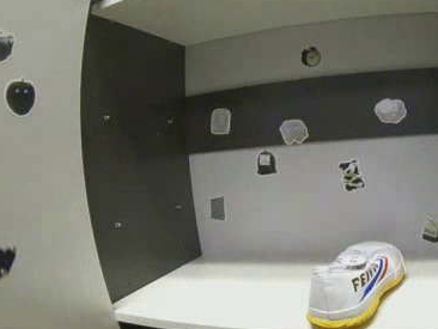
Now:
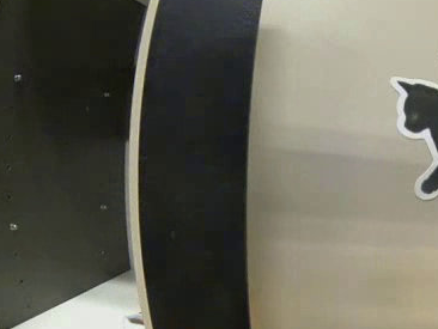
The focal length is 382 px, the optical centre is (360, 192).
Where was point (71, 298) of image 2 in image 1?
[162, 276]
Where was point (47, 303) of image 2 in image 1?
[144, 280]
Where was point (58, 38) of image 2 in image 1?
[124, 82]
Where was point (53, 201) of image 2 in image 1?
[140, 205]
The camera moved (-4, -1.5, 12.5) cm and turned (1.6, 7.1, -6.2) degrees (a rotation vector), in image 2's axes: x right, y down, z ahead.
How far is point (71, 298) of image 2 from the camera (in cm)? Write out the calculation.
Match in image 1: (162, 276)
Lens distortion: too large to triangulate
Depth ≈ 33.5 cm
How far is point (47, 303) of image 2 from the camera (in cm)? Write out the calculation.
Match in image 1: (144, 280)
Lens distortion: too large to triangulate
Depth ≈ 29.2 cm
